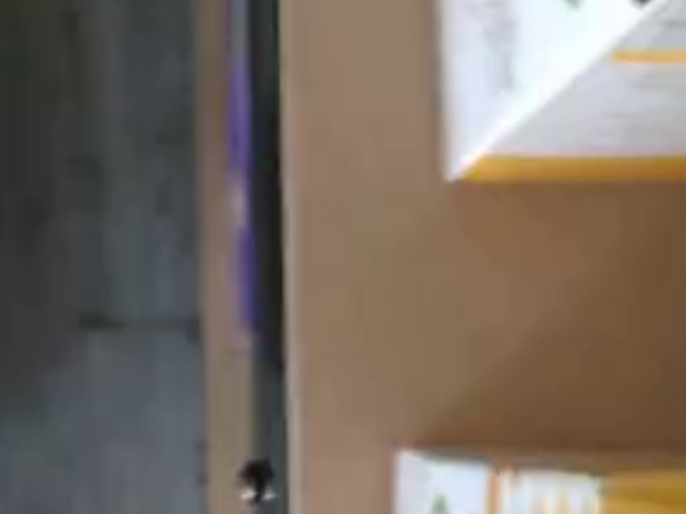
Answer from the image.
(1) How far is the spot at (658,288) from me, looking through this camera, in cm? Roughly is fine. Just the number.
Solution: 26
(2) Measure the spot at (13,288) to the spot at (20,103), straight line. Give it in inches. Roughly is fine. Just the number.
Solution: 5
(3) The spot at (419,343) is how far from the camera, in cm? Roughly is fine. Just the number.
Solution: 26
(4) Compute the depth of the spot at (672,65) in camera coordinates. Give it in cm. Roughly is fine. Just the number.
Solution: 17
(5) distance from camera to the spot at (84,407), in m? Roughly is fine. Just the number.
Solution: 0.96
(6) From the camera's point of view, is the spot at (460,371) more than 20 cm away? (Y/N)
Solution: Y
